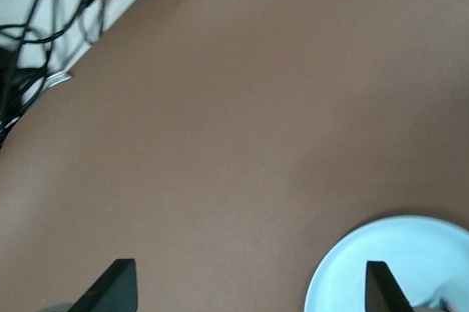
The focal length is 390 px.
Prompt: Is the blue plate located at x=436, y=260 less than 9.7 centimetres from where the fingers end?
(a) Yes
(b) No
Response: b

